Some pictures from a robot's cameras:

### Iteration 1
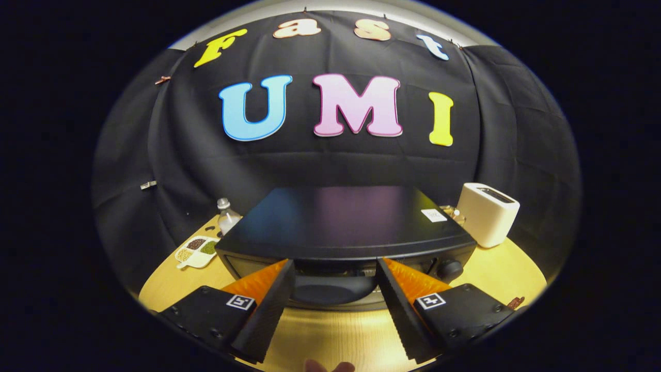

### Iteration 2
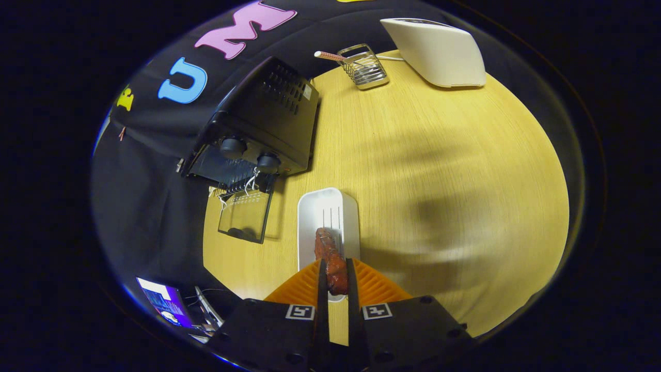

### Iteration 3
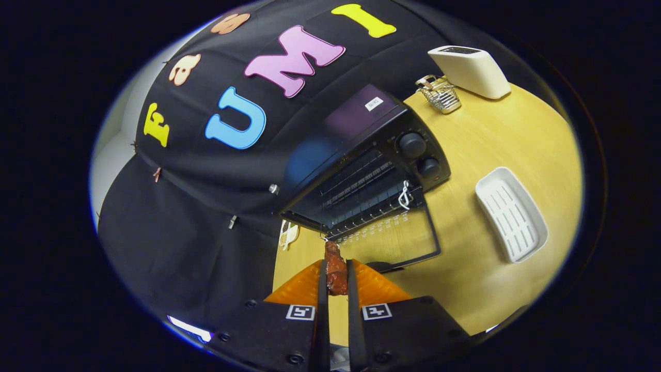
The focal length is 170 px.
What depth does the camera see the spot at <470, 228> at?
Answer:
Approx. 20.7 centimeters.
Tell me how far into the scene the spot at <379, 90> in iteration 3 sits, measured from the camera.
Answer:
Approx. 24.4 centimeters.
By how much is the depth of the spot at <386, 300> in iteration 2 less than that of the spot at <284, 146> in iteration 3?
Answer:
67.9 centimeters.
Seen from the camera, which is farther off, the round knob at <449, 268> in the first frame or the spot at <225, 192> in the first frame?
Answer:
The spot at <225, 192> in the first frame.
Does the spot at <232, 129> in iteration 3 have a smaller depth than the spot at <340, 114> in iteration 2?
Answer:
No.
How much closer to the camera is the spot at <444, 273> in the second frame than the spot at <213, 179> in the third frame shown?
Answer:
67.4 centimeters.
